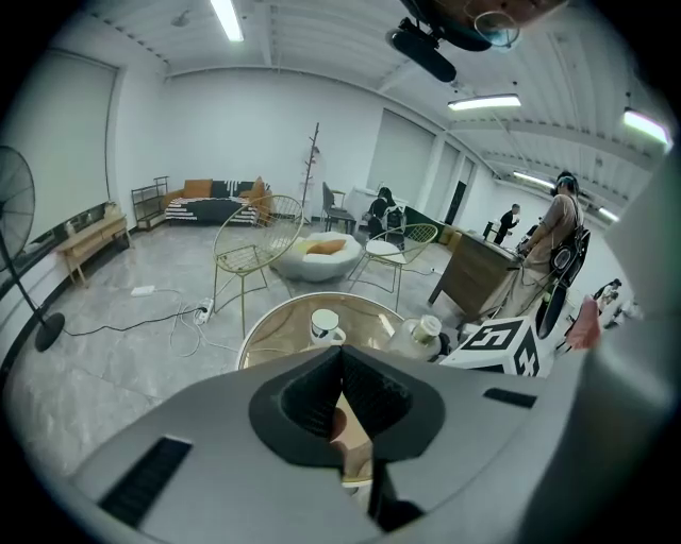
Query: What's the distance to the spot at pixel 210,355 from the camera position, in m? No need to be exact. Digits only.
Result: 0.68
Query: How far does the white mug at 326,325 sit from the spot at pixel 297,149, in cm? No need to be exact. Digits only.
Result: 306
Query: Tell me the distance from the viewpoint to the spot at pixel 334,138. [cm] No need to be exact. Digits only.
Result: 242
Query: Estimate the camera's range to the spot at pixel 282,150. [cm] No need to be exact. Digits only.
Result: 231
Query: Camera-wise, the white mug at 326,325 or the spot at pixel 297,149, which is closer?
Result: white mug at 326,325
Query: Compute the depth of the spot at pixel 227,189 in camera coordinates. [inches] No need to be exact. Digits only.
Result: 90
